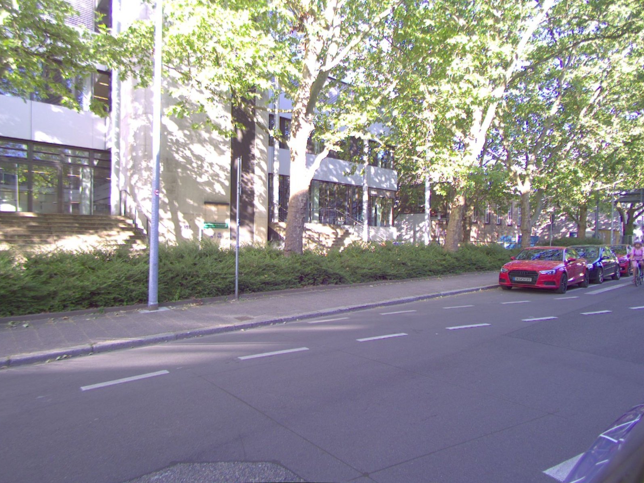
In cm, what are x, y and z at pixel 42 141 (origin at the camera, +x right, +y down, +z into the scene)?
(-1264, -434, 1714)

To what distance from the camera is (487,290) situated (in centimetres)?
1319

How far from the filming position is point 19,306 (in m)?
6.47

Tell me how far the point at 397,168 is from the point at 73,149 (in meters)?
27.4

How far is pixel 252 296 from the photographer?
9454 mm

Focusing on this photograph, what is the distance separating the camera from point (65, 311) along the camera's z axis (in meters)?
6.83

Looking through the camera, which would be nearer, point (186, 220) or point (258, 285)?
point (258, 285)

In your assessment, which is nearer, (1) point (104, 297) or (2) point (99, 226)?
(1) point (104, 297)

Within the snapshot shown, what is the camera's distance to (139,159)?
627 inches

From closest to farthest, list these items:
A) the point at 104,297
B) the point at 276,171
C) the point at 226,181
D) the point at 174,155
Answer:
the point at 104,297
the point at 174,155
the point at 226,181
the point at 276,171

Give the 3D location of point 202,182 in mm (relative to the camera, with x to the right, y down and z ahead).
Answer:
(-5291, -2488, 17273)

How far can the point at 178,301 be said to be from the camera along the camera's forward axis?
327 inches

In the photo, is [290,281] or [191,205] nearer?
[290,281]

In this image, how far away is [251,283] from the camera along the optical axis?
31.8 ft

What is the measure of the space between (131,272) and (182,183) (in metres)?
9.25

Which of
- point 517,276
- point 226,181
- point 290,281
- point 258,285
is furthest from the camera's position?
point 226,181

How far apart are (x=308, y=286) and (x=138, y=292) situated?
4505mm

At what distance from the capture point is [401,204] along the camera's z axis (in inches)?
2005

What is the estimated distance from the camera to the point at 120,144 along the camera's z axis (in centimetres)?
1685

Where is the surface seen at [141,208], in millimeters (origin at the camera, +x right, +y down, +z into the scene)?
(-6744, -1192, 14391)

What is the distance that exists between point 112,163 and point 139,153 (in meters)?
1.10

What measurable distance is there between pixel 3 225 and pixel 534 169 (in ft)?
88.7

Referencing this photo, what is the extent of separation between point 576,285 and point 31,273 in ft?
52.9
